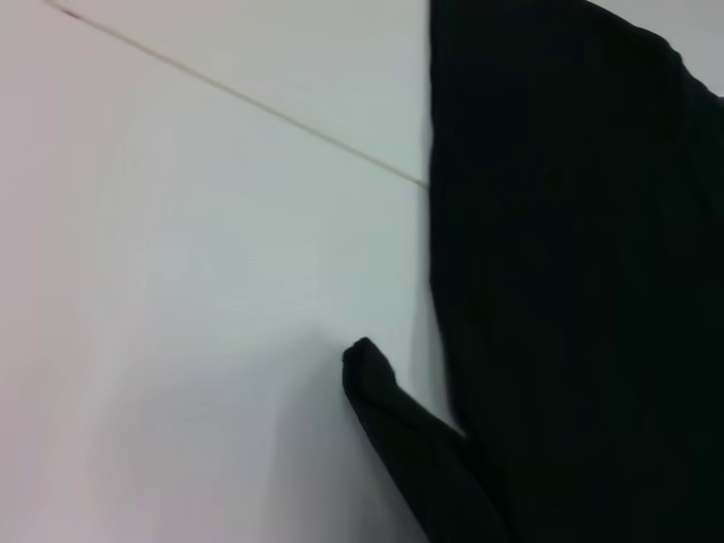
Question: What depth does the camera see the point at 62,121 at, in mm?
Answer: Close to 266 millimeters.

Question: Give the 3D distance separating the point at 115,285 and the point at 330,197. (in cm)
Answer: Just about 11.5 centimeters.

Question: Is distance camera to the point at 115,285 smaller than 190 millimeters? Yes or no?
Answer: No.

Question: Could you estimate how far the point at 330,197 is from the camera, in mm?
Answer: Somewhere near 324 millimeters.

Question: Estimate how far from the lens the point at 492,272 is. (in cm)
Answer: Looks like 35.0 centimeters.

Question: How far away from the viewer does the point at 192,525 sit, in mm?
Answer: 219 millimeters or so.

